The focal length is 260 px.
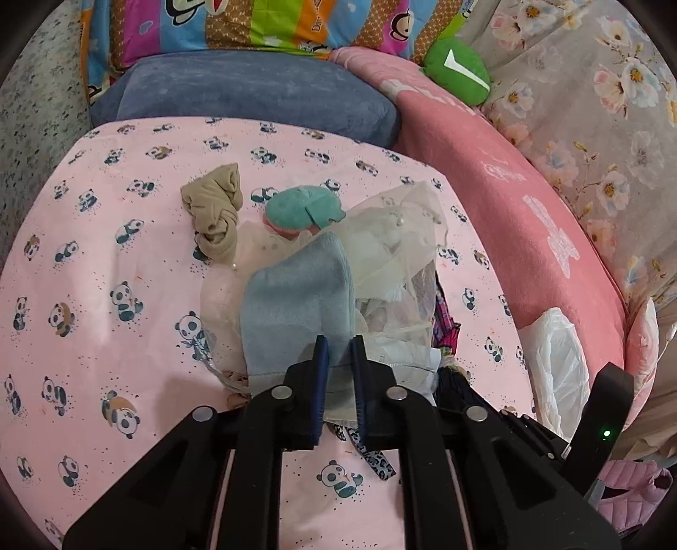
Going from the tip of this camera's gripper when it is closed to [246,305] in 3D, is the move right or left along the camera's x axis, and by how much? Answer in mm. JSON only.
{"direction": "left", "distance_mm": 56}

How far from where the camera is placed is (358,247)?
0.578 ft

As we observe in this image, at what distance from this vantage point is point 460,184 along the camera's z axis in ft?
1.759

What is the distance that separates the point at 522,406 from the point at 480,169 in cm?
48.1

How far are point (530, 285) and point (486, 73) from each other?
1111 millimetres

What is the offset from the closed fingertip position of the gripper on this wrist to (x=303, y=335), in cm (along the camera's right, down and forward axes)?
(-1.9, -0.2, 0.6)

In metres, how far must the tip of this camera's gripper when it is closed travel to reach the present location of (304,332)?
0.020

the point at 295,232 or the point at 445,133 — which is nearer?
the point at 295,232

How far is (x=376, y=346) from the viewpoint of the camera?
16.5 cm

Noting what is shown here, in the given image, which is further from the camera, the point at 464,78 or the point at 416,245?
the point at 464,78

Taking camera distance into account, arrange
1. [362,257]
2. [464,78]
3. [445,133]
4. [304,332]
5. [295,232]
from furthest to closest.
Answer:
[464,78]
[445,133]
[295,232]
[362,257]
[304,332]

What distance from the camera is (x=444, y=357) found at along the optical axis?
0.214 meters

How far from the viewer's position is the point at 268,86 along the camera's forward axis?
17.28 inches

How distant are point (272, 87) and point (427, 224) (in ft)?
1.596

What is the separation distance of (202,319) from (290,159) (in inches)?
8.94

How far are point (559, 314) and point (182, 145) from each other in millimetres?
659

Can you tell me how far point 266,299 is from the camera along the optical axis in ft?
0.489

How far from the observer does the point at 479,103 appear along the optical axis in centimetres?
92.6

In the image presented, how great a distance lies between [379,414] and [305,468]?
13.0 centimetres

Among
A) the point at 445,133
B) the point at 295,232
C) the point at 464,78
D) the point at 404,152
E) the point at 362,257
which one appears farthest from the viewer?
the point at 464,78

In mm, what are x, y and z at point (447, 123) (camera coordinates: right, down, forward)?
(278, -389, 547)

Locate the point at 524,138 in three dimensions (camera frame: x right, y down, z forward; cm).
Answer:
(84.6, -62.4, 84.1)

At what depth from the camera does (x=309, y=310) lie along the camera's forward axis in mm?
139

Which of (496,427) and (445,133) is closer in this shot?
(496,427)

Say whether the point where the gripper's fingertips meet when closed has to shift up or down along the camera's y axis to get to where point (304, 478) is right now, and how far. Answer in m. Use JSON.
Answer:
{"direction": "down", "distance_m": 0.114}

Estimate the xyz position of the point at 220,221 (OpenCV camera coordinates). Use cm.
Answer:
(-9.1, -4.1, 18.1)

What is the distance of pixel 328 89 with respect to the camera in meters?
0.540
